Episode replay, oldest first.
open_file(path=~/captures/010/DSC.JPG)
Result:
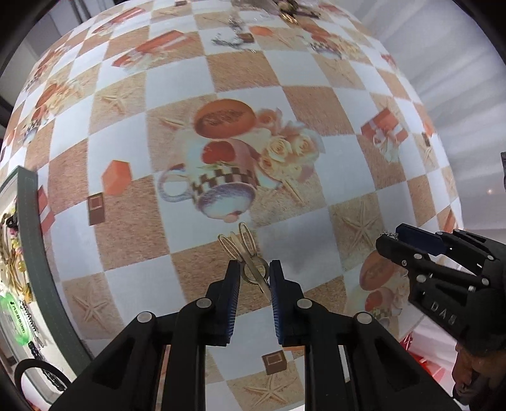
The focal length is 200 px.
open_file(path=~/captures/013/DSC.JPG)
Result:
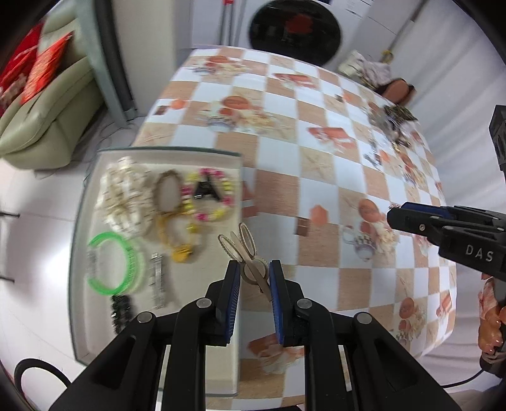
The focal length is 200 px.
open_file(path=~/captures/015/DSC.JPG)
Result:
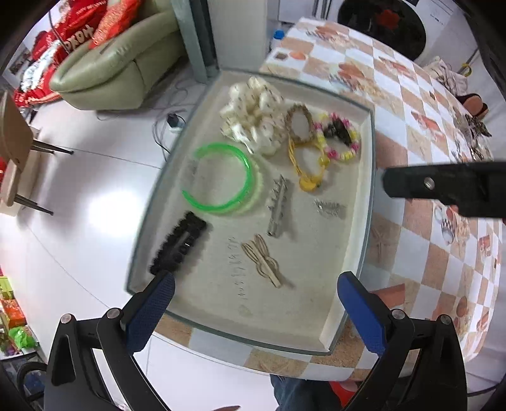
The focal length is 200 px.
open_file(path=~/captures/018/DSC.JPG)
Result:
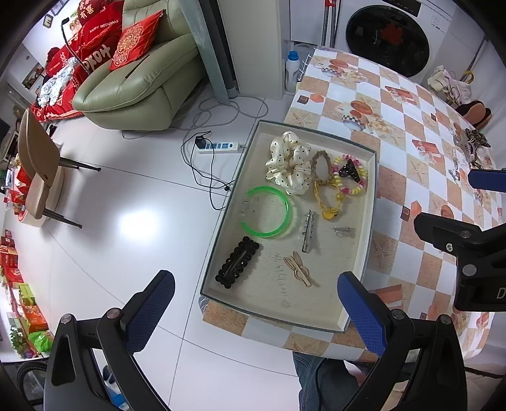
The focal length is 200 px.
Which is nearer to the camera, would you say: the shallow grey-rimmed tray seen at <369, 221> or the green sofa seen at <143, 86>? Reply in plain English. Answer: the shallow grey-rimmed tray
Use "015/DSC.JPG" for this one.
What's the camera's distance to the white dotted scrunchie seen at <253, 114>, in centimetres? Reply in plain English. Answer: Close to 19.1 centimeters.
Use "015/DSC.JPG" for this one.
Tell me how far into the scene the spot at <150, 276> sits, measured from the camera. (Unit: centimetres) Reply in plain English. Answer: 18.3 centimeters from the camera.
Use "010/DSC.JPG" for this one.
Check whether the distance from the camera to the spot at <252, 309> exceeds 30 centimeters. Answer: no
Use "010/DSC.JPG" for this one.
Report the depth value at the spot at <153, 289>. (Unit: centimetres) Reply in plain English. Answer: Roughly 12.9 centimeters from the viewpoint.
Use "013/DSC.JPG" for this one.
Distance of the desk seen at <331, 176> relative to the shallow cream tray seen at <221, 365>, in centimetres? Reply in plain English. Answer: About 31.5 centimeters.
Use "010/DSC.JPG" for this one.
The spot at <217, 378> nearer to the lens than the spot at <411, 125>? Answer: yes
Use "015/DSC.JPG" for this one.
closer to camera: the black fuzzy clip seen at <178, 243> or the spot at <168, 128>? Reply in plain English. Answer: Should be the black fuzzy clip seen at <178, 243>.
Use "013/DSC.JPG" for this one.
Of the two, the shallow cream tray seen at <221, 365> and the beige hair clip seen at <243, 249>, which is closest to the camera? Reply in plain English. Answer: The beige hair clip is in front.
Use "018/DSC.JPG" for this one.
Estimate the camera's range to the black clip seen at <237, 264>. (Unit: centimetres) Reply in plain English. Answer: 27.3 centimeters or so.
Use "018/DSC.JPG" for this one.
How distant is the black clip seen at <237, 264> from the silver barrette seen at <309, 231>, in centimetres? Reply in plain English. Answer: It's about 11.3 centimeters.
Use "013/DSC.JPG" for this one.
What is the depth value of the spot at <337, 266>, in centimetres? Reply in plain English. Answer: Around 25.1 centimeters.
